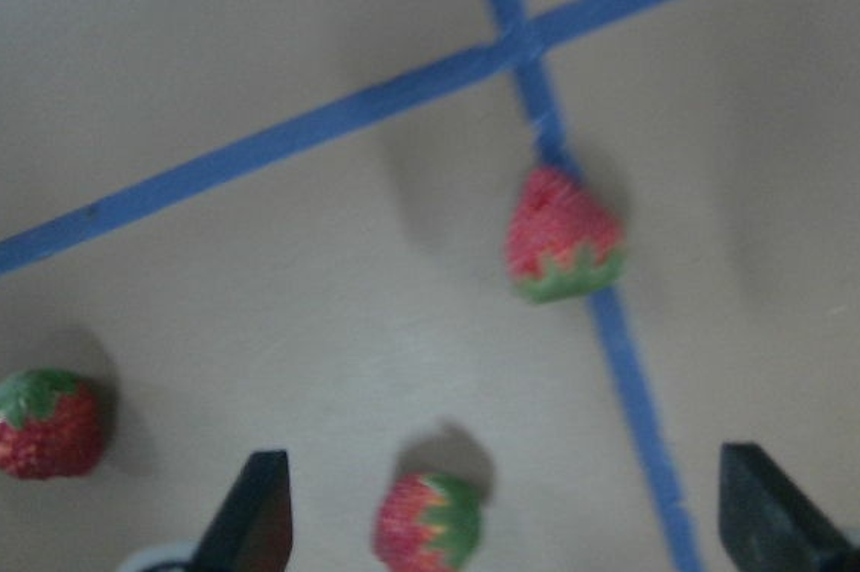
Input: Relative to the gripper, is the strawberry at pixel (40, 416) on the left?
Options: No | Yes
Output: Yes
Input: For this image, determine the depth of the strawberry at pixel (40, 416).
Options: 0.39 metres | 0.21 metres
Output: 0.21 metres
